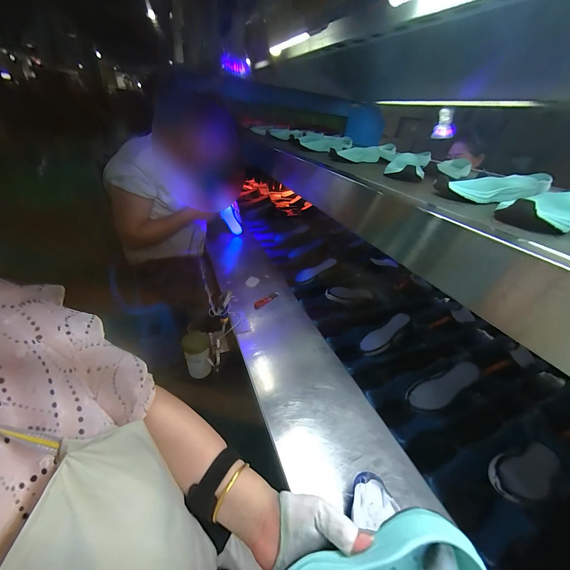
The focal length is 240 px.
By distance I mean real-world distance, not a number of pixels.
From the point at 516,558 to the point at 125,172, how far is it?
1269mm

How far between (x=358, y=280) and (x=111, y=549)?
996 mm

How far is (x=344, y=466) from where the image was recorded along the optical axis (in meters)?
0.434

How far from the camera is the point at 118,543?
156mm

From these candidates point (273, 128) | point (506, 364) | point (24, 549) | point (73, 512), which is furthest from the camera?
point (273, 128)

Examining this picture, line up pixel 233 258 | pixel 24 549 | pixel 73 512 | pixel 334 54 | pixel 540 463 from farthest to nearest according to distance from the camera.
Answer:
pixel 233 258, pixel 334 54, pixel 540 463, pixel 73 512, pixel 24 549

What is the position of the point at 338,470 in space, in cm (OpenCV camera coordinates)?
(9.6, 33.1, 43.0)

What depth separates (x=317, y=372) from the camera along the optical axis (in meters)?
0.594

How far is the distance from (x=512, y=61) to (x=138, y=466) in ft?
4.595

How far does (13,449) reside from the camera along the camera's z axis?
14.0cm

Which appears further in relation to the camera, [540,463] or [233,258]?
[233,258]

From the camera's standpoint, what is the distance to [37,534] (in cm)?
12.7

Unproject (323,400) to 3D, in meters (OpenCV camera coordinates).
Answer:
(0.085, 0.256, 0.535)

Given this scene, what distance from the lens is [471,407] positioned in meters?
0.608

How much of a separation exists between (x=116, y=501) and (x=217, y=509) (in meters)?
0.140

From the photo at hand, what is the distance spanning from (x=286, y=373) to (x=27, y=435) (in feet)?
1.595

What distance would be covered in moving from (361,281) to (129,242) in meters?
1.018

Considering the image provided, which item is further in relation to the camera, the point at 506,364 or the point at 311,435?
the point at 506,364

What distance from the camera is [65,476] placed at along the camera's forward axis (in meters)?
0.150

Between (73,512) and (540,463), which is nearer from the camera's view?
(73,512)

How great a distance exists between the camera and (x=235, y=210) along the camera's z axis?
1091 mm

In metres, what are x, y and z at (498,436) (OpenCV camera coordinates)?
(0.486, 0.344, 0.547)

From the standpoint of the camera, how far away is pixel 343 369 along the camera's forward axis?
2.004ft
